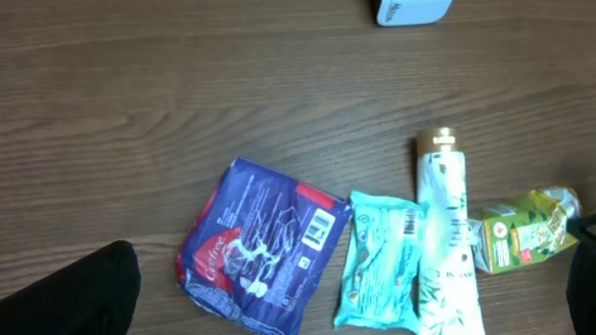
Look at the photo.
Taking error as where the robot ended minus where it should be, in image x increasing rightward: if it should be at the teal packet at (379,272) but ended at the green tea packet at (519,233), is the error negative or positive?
positive
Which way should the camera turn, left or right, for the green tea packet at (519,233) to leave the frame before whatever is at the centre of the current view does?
left
